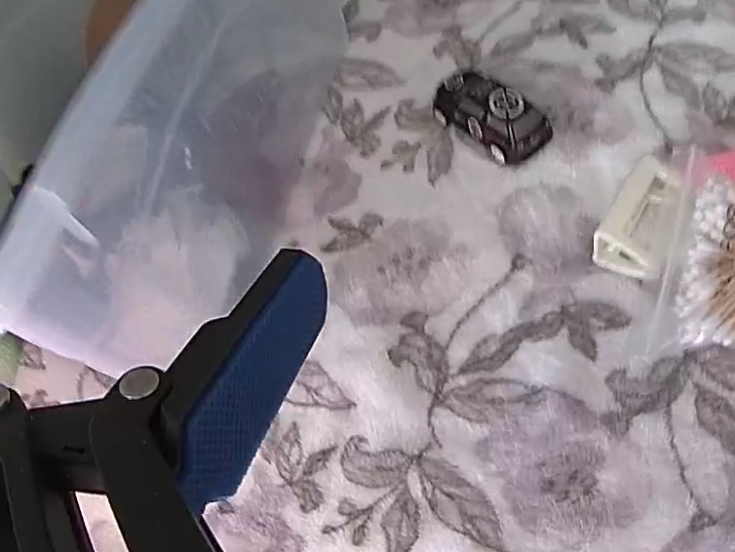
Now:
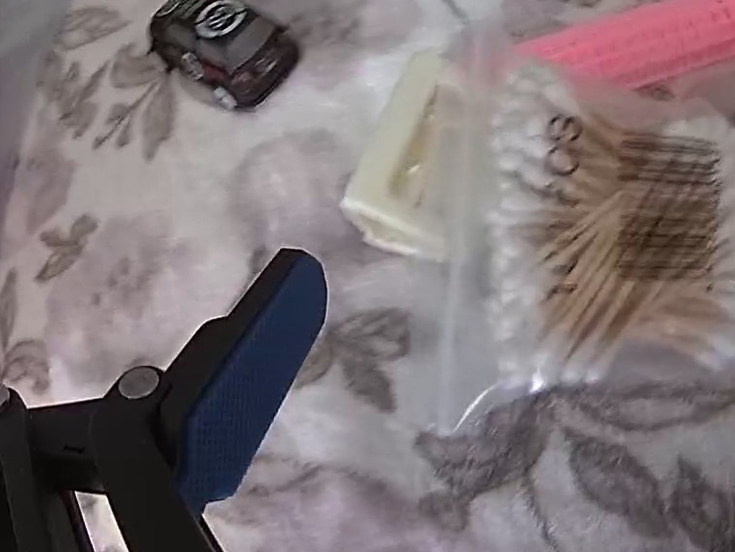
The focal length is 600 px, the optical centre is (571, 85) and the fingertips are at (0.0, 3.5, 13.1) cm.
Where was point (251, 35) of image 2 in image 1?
[528, 119]
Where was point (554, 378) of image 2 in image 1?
[708, 338]
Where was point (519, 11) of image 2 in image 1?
[699, 131]
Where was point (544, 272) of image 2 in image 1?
[712, 283]
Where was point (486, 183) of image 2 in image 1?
[688, 236]
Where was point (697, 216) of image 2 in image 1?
out of view
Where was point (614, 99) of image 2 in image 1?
out of view
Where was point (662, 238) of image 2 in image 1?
out of view
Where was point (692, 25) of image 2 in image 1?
out of view
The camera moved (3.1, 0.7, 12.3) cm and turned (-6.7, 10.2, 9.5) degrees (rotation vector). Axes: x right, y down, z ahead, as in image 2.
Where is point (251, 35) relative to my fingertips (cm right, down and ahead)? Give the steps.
Match in image 1: (528, 119)
Lens distortion: too large to triangulate
Estimated depth ≈ 18.1 cm
Right of the camera ≈ -10.8 cm
Down from the camera ≈ -1.7 cm
From the fingertips = (right, down, depth) - fingertips = (-10.8, -1.7, 18.1) - (0.0, 3.5, 13.1) = (-10.8, -5.2, 5.0) cm
Is that point where the fingertips would close? no
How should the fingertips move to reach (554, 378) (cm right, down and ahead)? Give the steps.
Match in image 1: (708, 338)
Lens distortion: large, but it mostly cancels out here
Corrected for the turn = (708, 338) rotated by (6.7, -10.2, -9.5) degrees = (628, 238)
Parallax in y = 238 - 378 = -140 px
Pixels from centre = 238 - 85 = 153 px
Depth = (focal length × move down - pixels from centre × move ahead) / parallax = (600 × 0.7 - 153 × 12.3) / (-140) = (420 - 1881.9) / (-140) = -1461.9 / (-140) = 10.4 cm
Right of the camera ≈ -0.3 cm
Down from the camera ≈ 5.6 cm
From the fingertips = (right, down, depth) - fingertips = (-0.3, 5.6, 10.4) - (0.0, 3.5, 13.1) = (-0.3, 2.1, -2.7) cm
Is that point where the fingertips would close? maybe
